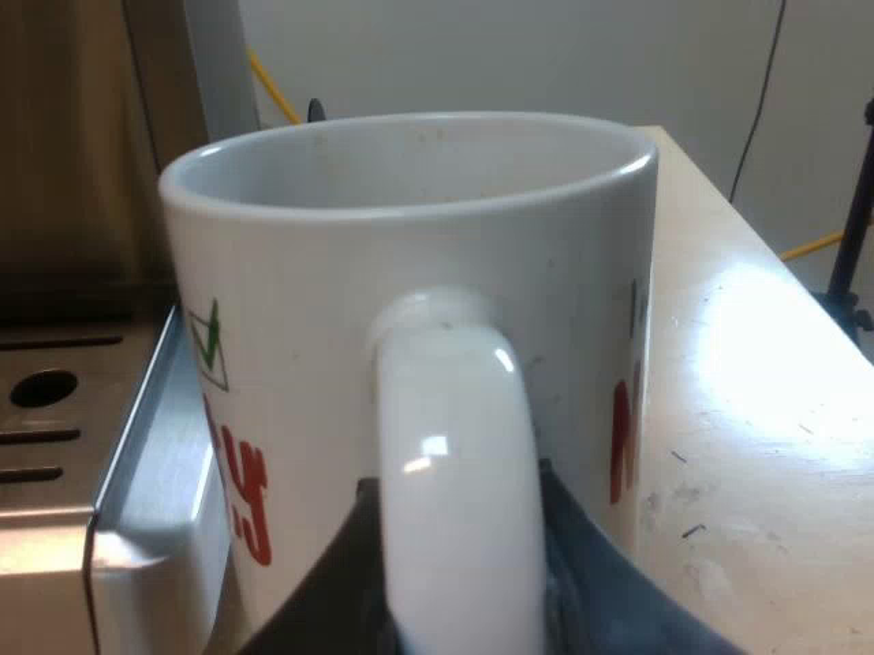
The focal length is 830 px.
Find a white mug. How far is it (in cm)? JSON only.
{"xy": [414, 289], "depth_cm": 11.8}
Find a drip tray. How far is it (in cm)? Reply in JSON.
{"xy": [114, 531], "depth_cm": 21.1}
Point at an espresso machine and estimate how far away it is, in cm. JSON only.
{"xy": [116, 85], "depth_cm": 27.0}
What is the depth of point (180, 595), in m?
0.22
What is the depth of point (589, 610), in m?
0.07
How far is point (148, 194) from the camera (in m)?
0.29
